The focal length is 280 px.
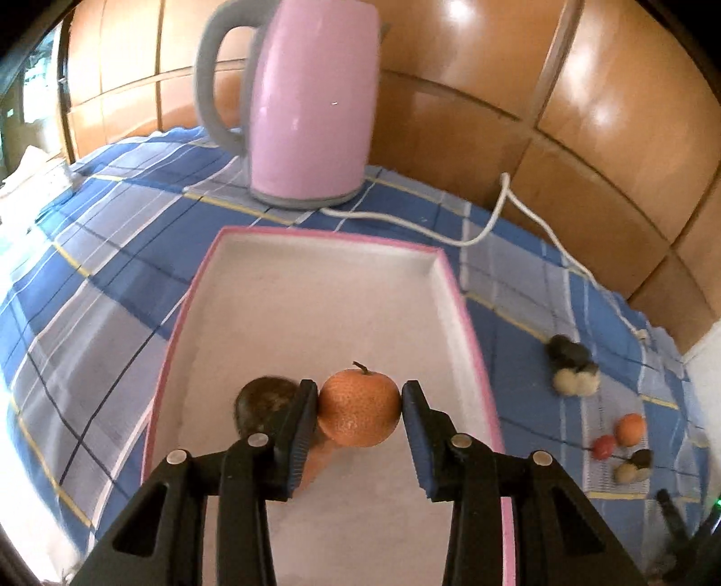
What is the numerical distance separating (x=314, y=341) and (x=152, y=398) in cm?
12.1

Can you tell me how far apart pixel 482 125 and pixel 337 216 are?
10.47 inches

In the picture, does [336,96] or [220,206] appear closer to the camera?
[336,96]

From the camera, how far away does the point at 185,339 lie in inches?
5.88

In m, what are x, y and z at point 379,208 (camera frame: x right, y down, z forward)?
(0.025, -0.124, 0.309)

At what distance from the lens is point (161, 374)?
0.397 ft

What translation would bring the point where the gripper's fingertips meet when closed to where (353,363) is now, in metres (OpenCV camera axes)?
(-0.003, -0.002, 0.051)

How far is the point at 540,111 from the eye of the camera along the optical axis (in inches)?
9.77

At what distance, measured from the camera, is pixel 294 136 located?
22.1cm

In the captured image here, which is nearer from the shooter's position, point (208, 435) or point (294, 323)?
point (208, 435)

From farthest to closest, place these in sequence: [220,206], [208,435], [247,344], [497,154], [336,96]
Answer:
1. [497,154]
2. [220,206]
3. [336,96]
4. [247,344]
5. [208,435]

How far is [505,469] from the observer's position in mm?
65

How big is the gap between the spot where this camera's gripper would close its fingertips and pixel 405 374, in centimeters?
6.1

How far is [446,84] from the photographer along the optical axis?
0.901 ft

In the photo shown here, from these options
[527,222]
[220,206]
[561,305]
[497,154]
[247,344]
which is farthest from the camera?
[527,222]

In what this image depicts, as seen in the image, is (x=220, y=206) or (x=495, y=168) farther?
(x=495, y=168)

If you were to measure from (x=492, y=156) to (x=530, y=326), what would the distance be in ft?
0.864

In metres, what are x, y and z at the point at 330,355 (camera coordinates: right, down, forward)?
(-0.018, 0.028, 0.181)

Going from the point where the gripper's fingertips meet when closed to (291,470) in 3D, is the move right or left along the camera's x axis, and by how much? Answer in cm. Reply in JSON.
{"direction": "left", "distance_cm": 1.9}

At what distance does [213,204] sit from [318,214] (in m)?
0.126

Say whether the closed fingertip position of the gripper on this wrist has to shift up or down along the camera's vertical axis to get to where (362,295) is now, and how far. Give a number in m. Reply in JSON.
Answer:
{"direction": "up", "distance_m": 0.050}

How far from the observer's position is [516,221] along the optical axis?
375mm

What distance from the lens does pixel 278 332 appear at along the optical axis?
184 mm

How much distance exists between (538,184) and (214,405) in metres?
0.484

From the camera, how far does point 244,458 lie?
6.5 centimetres

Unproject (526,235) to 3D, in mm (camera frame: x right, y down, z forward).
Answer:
(258, -120, 355)

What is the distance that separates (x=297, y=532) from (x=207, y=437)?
7.3 cm
